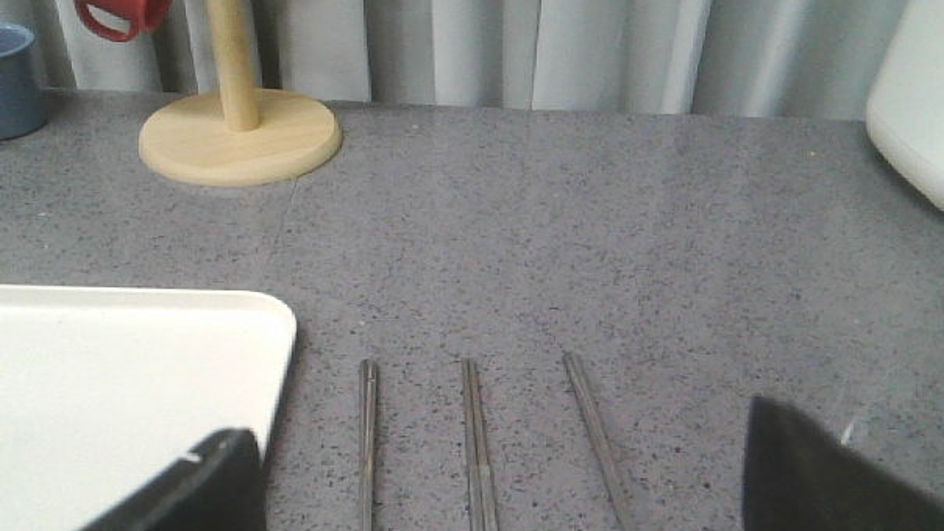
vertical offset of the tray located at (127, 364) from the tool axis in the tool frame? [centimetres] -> 11.7 down
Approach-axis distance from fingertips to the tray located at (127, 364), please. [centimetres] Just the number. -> 25.8
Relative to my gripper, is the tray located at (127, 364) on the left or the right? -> left
